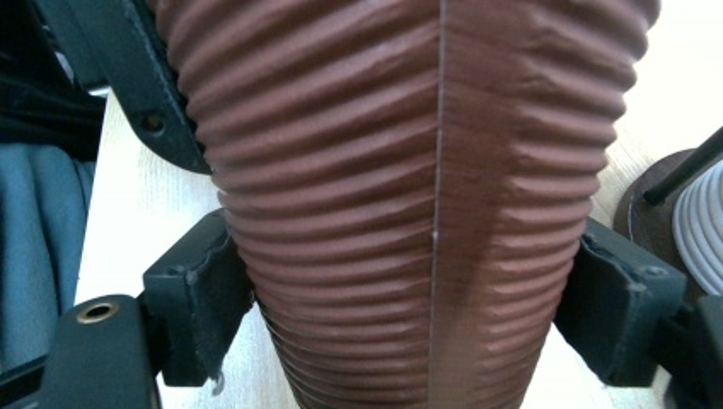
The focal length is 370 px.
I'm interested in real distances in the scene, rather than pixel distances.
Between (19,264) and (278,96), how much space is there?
0.626ft

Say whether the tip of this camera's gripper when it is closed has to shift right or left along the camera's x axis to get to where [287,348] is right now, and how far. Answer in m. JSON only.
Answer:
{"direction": "left", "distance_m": 0.023}

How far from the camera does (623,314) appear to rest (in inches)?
2.55

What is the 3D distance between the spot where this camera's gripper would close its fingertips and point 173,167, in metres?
0.144

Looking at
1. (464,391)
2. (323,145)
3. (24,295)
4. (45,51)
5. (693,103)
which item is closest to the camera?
(323,145)

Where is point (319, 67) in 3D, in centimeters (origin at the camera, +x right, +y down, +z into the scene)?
(-0.5, -1.6, 4.3)

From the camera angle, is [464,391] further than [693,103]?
No

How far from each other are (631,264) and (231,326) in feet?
0.259

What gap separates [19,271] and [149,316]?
0.151m

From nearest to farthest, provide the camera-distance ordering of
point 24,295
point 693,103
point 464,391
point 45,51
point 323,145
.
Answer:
point 323,145, point 464,391, point 24,295, point 693,103, point 45,51

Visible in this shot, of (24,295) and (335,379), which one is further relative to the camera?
(24,295)

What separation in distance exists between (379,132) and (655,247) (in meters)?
0.160

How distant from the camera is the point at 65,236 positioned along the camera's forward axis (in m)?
0.202

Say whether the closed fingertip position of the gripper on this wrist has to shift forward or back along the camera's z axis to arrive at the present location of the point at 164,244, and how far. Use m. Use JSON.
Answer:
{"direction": "forward", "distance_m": 0.066}

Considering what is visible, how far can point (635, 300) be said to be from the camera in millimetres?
63

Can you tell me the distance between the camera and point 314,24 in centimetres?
4.1

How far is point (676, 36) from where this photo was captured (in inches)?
8.83

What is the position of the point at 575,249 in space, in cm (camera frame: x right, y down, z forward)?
(3.9, 0.8, 6.7)

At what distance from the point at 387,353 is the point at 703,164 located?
146mm

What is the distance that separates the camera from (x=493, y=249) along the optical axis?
0.176ft

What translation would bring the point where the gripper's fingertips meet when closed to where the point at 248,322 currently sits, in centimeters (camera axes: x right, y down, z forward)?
(-5.7, 4.4, 4.5)

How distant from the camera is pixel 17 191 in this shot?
0.193m

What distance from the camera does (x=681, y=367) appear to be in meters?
0.060

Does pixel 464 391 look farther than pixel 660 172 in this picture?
No

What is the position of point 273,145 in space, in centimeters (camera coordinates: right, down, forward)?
(-1.2, -0.8, 4.9)

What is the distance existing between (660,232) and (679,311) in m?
0.112

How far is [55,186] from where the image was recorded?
8.64 inches
